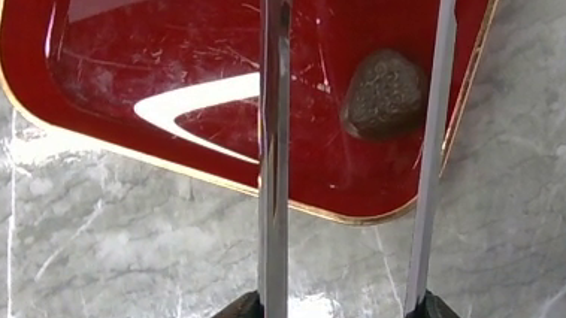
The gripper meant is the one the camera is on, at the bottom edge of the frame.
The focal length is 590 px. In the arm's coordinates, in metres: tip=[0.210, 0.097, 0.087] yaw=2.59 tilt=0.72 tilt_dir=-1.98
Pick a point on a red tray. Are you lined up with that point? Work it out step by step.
Red tray: at (127, 45)
Where the gripper would land if it went straight down: (375, 249)
Offset right in the picture ≈ -0.095 m
Offset up in the picture ≈ 0.078 m
Picture right, in the arm's axes = (cos(yaw), sin(yaw)) = (cos(2.59), sin(2.59)) = (-0.852, 0.524)
Picture up, in the arm's axes = (-sin(yaw), cos(yaw)) = (-0.524, -0.852)
Move = offset right · picture right + offset up · picture up = -0.095 · (-0.852, 0.524) + 0.078 · (-0.524, -0.852) = (0.040, -0.116) m
New position = tip + move = (0.210, 0.097) + (0.040, -0.116) = (0.250, -0.019) m
Length of the move = √(0.040² + (-0.116)²) = 0.123 m
Lined up (within 0.02 m)? 0.123 ≥ 0.02, so no
